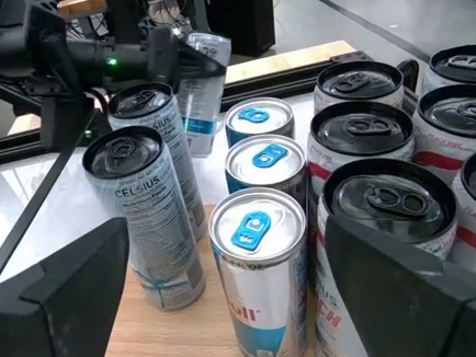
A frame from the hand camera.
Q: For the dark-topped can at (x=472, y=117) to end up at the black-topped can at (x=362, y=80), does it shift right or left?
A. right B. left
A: B
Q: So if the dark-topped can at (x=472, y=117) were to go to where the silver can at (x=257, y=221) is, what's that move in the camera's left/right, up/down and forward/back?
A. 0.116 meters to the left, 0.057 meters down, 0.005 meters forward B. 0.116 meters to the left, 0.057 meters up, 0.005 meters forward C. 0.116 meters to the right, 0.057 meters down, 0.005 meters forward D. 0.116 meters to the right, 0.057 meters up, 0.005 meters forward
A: A
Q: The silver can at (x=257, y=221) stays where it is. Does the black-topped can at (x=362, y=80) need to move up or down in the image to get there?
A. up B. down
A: B
